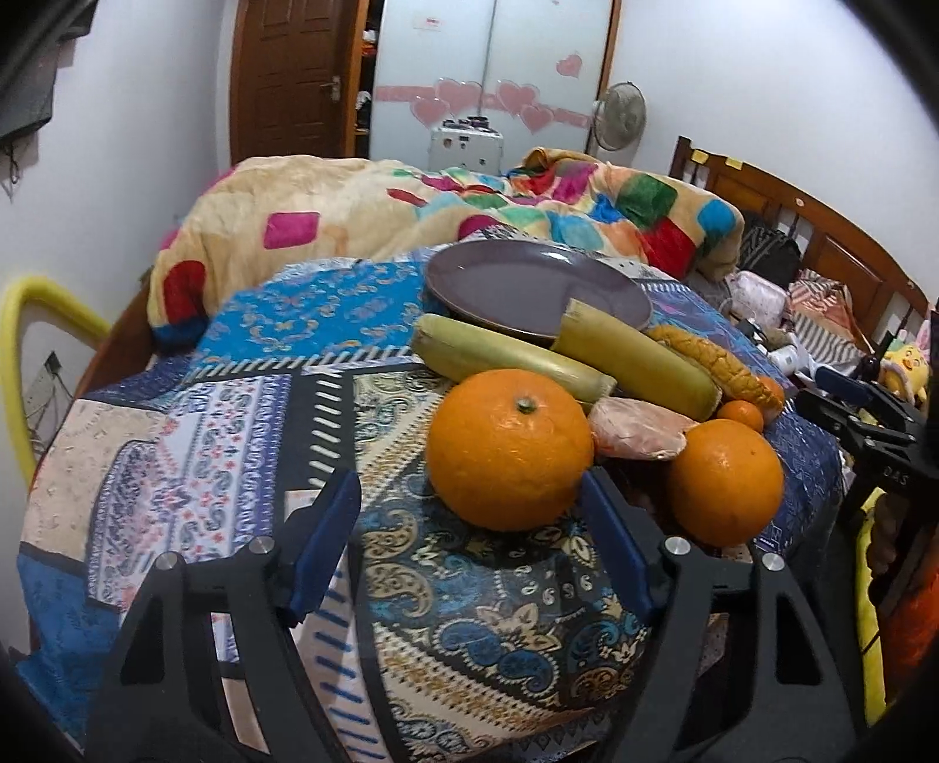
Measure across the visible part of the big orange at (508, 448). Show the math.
Actual span ≈ 6.3 cm
Edges: (472, 524), (544, 375)
Span in the image = sqrt((544 - 472)^2 + (524 - 375)^2) = 165 px
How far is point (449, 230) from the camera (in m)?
0.49
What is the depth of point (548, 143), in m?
1.84
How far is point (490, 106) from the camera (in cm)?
163.7
